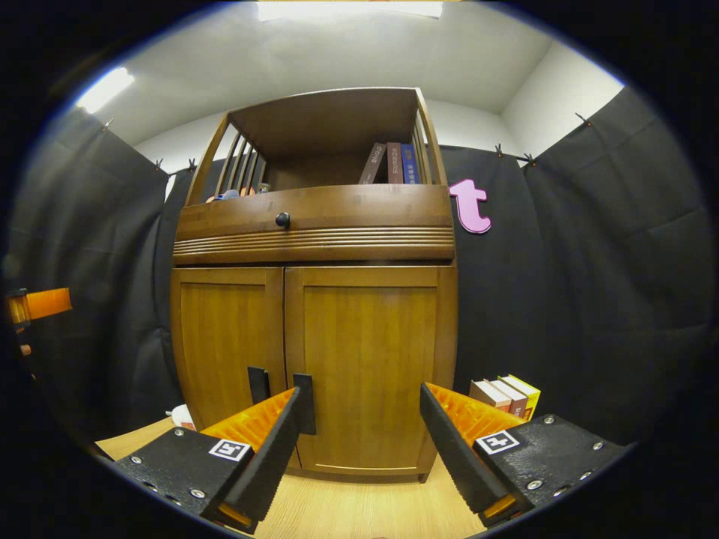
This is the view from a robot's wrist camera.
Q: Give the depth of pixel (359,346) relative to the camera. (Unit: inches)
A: Around 14.7 in.
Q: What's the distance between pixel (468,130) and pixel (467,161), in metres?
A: 1.194 m or so.
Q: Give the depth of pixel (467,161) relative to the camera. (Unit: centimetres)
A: That's 108.8 cm.
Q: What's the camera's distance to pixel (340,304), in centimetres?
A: About 38.5 cm from the camera.
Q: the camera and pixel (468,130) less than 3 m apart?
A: Yes
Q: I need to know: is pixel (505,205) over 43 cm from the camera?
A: Yes
